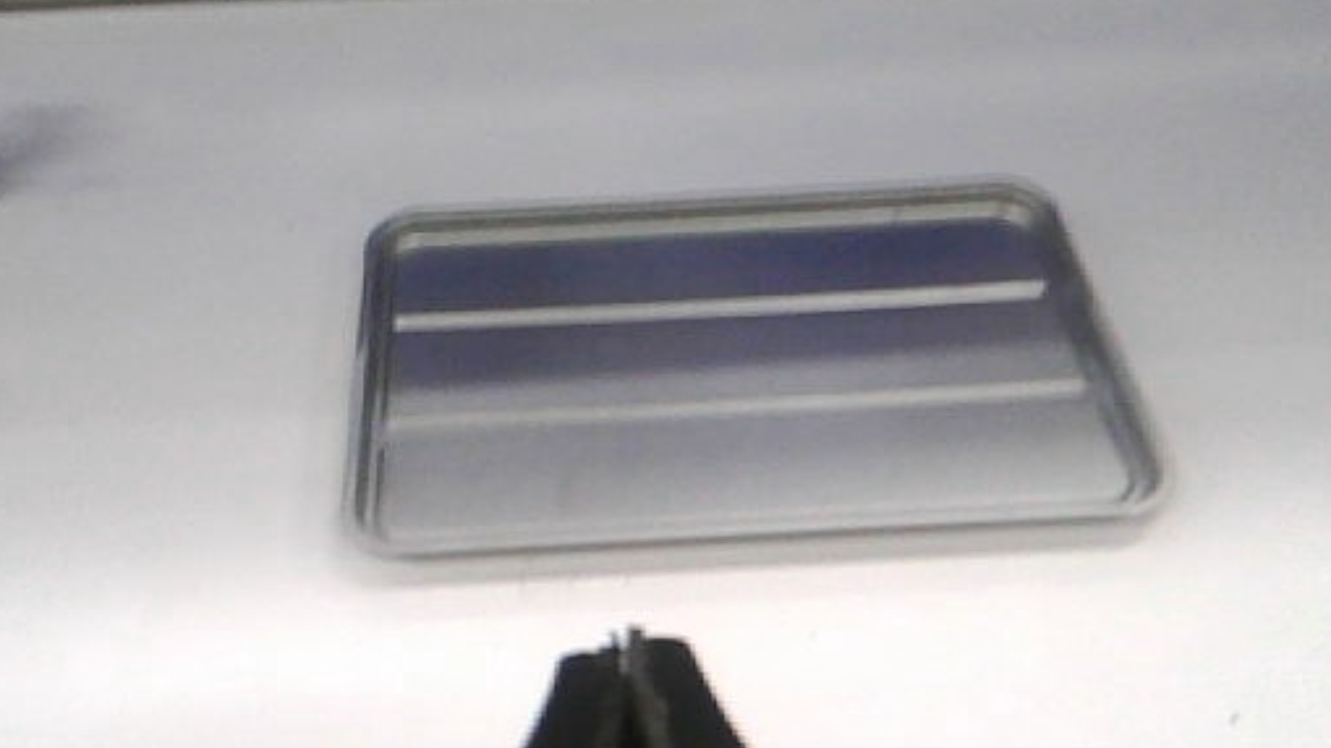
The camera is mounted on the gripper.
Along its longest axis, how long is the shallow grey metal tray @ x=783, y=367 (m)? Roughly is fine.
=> I make the shallow grey metal tray @ x=783, y=367 about 0.24 meters.
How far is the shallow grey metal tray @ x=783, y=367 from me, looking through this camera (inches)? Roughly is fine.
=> Approximately 16 inches.
